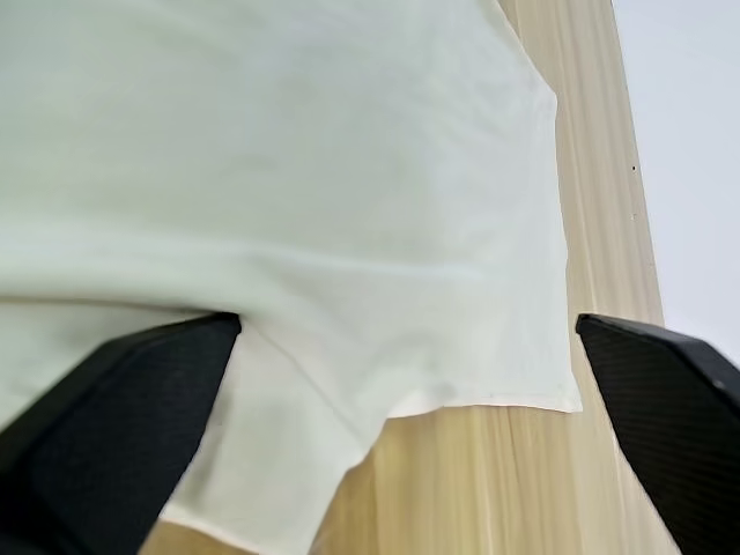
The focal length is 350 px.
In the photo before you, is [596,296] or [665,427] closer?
[665,427]

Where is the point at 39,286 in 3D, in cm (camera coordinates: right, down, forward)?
(-8.5, -0.2, 8.8)

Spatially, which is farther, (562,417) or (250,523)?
(562,417)

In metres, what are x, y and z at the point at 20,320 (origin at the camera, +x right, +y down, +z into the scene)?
(-0.093, 0.007, 0.091)

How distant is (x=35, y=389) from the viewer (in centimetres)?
7.8

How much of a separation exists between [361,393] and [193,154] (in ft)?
0.306

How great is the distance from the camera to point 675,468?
6.3 cm

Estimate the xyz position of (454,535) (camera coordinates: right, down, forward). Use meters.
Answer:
(0.037, 0.113, 0.164)

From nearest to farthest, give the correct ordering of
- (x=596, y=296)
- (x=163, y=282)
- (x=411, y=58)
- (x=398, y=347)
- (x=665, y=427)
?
(x=665, y=427) → (x=163, y=282) → (x=398, y=347) → (x=411, y=58) → (x=596, y=296)

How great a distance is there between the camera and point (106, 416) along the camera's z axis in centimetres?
5.4

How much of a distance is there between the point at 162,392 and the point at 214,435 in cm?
4.0

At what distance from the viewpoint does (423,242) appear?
0.562ft

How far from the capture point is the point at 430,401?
0.157 m

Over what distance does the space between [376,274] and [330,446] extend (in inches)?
2.43

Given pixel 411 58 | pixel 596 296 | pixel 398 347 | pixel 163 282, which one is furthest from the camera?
pixel 596 296

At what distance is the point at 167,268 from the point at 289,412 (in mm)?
55

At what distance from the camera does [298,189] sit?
0.394 ft

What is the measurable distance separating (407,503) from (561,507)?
140mm

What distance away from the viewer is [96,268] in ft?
0.291

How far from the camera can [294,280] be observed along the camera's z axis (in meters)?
0.110

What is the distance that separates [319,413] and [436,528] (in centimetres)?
9.2

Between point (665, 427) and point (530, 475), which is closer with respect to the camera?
point (665, 427)

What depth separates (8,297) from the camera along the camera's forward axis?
0.098 m
